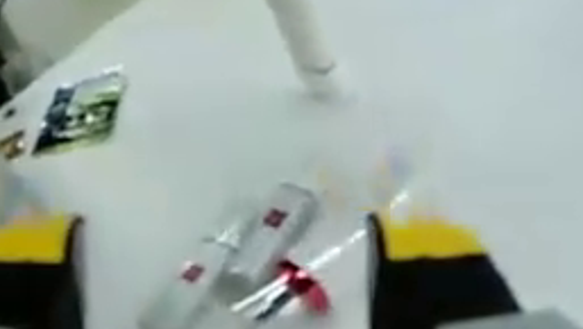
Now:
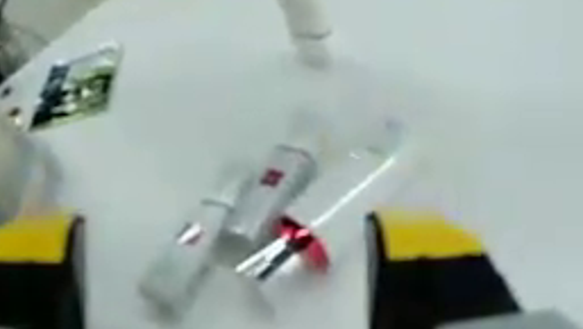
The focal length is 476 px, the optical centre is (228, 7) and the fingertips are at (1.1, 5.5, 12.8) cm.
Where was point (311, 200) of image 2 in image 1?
[314, 242]
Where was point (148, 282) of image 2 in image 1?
[145, 316]
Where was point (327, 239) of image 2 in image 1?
[328, 283]
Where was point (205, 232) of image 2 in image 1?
[204, 270]
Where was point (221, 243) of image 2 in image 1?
[220, 283]
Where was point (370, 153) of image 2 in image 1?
[375, 190]
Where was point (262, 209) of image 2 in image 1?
[264, 251]
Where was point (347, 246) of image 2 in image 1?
[349, 291]
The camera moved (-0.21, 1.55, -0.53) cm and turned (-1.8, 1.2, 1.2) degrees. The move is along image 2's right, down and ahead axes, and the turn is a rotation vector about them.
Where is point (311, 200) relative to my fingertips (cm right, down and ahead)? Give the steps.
Match in image 1: (314, 242)
Lens distortion: too large to triangulate
Depth ≈ 26.8 cm
Right of the camera ≈ 5.1 cm
Down from the camera ≈ 11.7 cm
Offset = (right, down, depth) − fingertips = (5.1, 11.7, 26.8) − (1.1, 5.5, 12.8) = (4.0, 6.2, 14.0) cm
Between the fingers? no
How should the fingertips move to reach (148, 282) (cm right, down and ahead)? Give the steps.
Match in image 1: (145, 316)
Lens distortion: too large to triangulate
Depth ≈ 26.2 cm
Right of the camera ≈ -5.0 cm
Down from the camera ≈ 17.4 cm
Offset = (right, down, depth) − fingertips = (-5.0, 17.4, 26.2) − (1.1, 5.5, 12.8) = (-6.1, 11.9, 13.4) cm
Between the fingers? no
